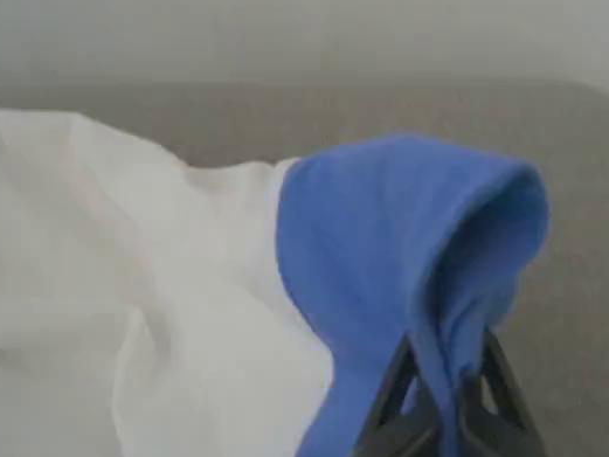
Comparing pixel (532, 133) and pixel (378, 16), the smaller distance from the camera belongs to pixel (532, 133).
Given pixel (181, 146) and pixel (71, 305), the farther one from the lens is pixel (181, 146).
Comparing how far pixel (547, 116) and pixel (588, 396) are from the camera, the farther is pixel (547, 116).
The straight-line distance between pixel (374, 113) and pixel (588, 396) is 0.21 metres.
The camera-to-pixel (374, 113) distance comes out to 0.36 metres.
